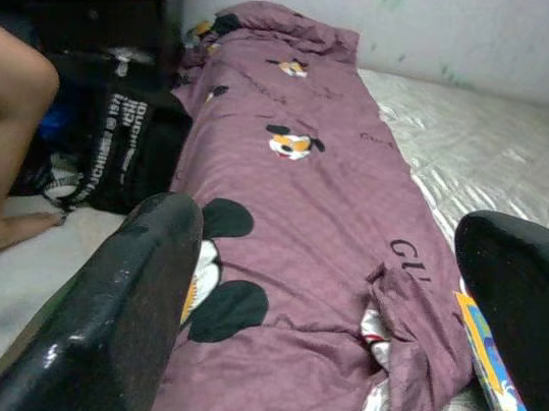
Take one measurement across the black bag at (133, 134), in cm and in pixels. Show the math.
Real span: about 33.3 cm
Edges: (107, 209), (148, 91)
Apparent span = sqrt((148 - 107)^2 + (209 - 91)^2) = 125 px
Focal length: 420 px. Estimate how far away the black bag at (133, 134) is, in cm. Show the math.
Depth = focal length * real span / apparent span = 420 * 33.3 / 125 = 111.9 cm
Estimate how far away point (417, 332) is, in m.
0.452
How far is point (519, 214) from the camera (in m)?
0.859
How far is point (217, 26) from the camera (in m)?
1.252
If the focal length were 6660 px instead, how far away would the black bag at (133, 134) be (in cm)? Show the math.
Depth = focal length * real span / apparent span = 6660 * 33.3 / 125 = 1774.2 cm
